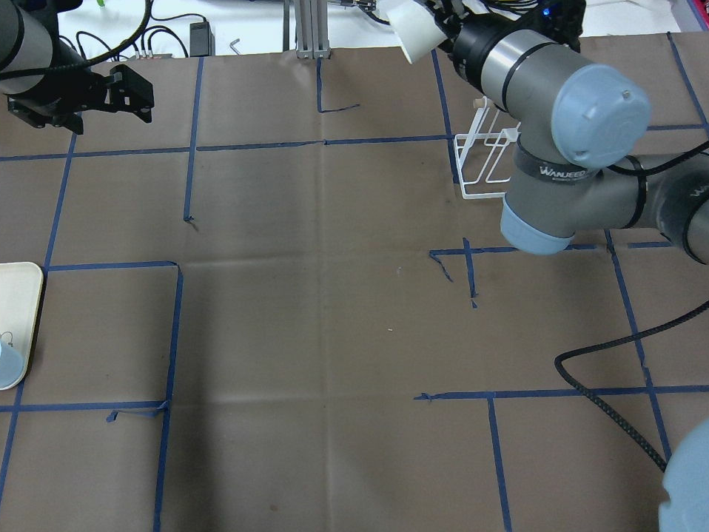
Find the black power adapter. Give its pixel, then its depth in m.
(202, 42), 1.193 m
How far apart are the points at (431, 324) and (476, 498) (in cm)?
25.7
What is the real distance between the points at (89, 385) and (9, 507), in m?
0.20
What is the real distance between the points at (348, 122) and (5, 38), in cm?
66.7
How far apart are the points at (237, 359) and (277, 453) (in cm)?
15.6
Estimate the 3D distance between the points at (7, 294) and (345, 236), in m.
0.59
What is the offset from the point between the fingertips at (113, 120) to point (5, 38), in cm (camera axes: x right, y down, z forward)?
-0.1, -0.4, -22.8
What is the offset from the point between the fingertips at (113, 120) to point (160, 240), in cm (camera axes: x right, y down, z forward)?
-1.9, 13.8, 26.4
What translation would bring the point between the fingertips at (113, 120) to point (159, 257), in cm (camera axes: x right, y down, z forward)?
-1.7, 16.7, 25.3
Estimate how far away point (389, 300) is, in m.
0.84
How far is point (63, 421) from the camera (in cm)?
79.7
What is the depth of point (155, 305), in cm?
86.7
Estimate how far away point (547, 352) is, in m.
0.80
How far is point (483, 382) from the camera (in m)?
0.79
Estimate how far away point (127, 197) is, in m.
0.96
